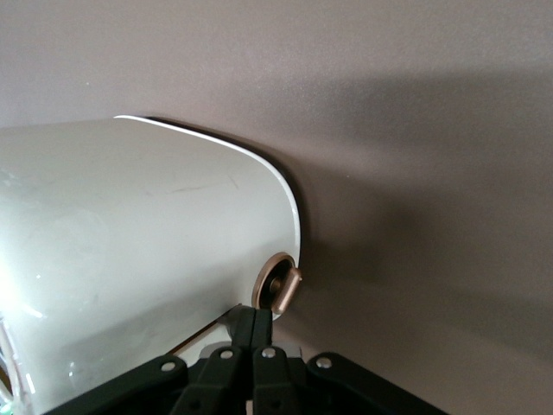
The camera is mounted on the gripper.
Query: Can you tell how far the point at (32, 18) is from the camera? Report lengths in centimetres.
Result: 38.2 cm.
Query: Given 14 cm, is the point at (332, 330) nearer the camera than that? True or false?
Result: False.
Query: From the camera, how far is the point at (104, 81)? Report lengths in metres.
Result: 0.329 m.
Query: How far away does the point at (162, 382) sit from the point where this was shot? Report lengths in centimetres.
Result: 9.7 cm.
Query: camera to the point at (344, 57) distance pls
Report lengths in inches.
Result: 7.3 in.
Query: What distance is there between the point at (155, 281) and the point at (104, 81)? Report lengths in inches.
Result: 11.0 in.
